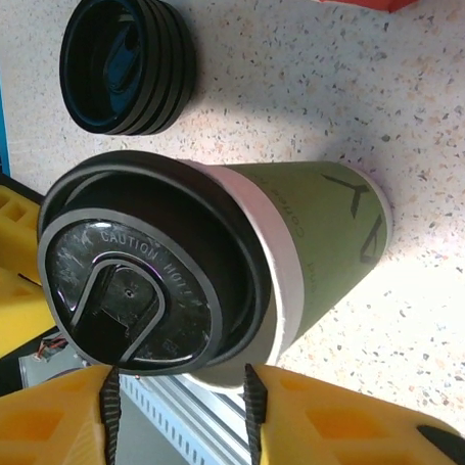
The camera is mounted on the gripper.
[request] Lateral offset, tool tip to the lid located at <151, 286>?
[reply] left by 0.3 in
[request] How far does the TCP still need to travel forward to reach the level of the lid located at <151, 286>?
A. 1.4 in
B. 5.3 in
C. 0.7 in
D. 2.7 in
[reply] A. 1.4 in
